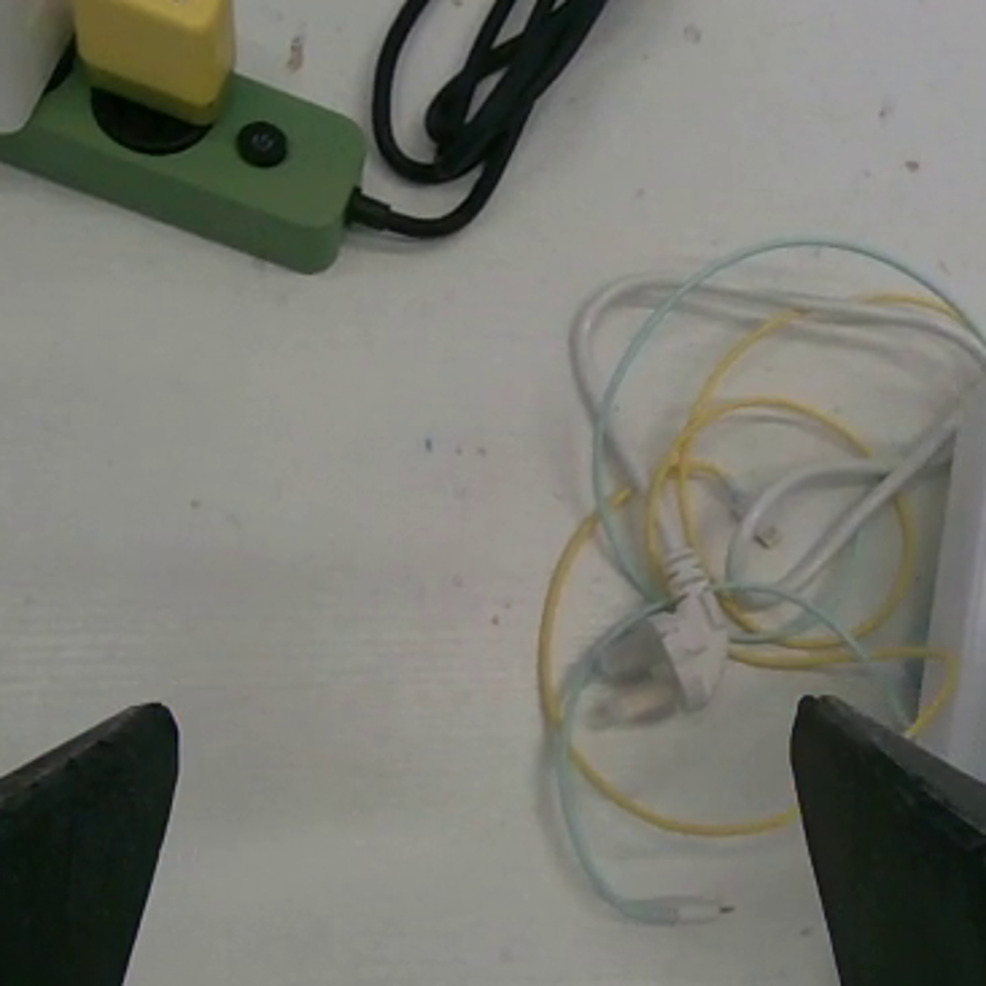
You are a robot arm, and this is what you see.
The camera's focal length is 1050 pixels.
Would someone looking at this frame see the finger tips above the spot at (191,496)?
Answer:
No.
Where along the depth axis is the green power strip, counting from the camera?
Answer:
Approx. 0.331 metres.
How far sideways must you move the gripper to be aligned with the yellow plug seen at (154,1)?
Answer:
Left: 0.097 metres.
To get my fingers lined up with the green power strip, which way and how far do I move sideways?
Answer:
Left: 0.075 metres.
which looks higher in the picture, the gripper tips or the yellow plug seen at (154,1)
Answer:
The yellow plug seen at (154,1).
